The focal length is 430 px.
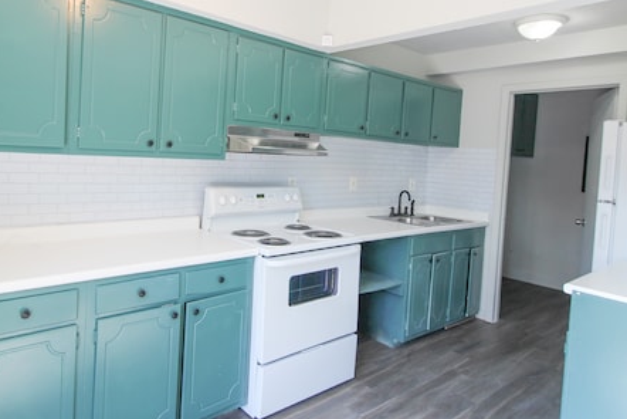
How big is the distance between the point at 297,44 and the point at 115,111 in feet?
4.22

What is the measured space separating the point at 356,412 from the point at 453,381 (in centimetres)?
84

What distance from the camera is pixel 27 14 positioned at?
170cm

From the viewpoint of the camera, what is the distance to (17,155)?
1.98m

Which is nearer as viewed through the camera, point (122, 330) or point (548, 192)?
point (122, 330)

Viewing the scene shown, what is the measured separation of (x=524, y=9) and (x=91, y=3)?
2.02 metres

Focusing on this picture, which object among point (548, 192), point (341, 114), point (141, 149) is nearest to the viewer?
point (141, 149)

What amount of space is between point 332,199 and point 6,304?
8.17 feet

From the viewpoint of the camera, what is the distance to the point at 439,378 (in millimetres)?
3089

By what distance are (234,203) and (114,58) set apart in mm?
1105

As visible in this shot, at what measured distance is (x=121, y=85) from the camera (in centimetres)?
202

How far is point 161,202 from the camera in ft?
8.29

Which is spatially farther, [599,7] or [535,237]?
[535,237]

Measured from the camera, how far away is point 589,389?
2.03 metres

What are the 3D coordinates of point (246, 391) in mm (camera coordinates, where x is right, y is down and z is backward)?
(-375, 984, -2405)

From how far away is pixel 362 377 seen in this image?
302 centimetres

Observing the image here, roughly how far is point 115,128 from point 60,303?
0.85 metres

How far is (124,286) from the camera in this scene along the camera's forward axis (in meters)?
1.83

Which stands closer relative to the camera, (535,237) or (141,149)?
(141,149)

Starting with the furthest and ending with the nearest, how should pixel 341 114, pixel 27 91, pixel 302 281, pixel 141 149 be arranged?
pixel 341 114
pixel 302 281
pixel 141 149
pixel 27 91

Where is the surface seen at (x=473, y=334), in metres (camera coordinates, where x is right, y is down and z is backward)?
(1.37, 1.07, -3.91)

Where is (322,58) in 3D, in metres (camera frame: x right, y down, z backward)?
(0.06, -1.05, -2.94)

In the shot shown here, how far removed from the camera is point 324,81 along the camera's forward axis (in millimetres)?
2981
